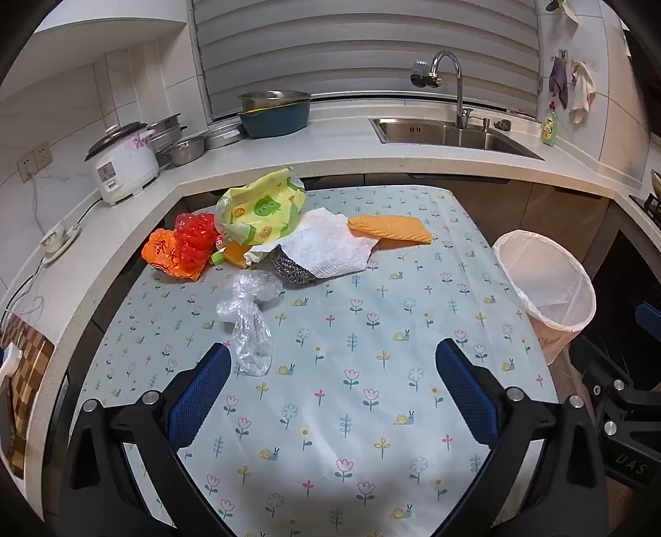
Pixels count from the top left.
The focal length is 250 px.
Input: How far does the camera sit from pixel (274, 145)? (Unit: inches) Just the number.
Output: 27.9
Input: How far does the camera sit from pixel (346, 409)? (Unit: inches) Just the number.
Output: 8.8
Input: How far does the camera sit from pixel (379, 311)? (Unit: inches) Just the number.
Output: 12.1
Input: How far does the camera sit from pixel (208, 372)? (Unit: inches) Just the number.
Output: 3.4
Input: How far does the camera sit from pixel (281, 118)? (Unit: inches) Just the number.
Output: 29.6
